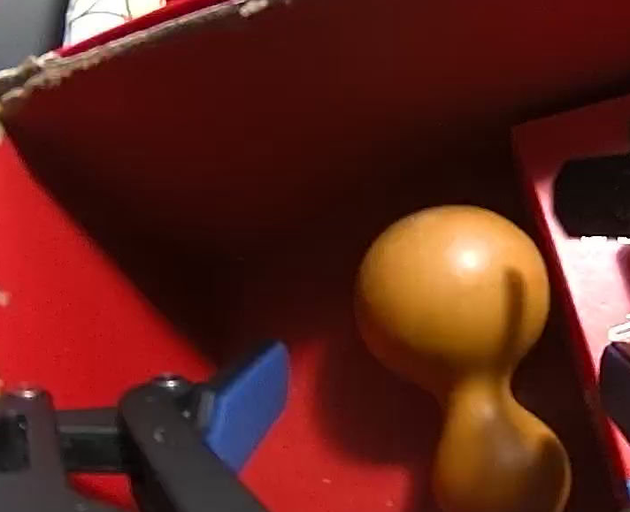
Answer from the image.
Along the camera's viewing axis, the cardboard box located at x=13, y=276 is 13.4 cm out.
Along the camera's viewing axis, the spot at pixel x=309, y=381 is 22.7 cm out.
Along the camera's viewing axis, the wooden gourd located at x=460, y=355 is 17.1 cm out.
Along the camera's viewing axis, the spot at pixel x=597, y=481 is 18.4 cm out.
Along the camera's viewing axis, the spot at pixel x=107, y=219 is 18.6 cm out.
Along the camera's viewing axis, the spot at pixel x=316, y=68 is 15.5 cm out.
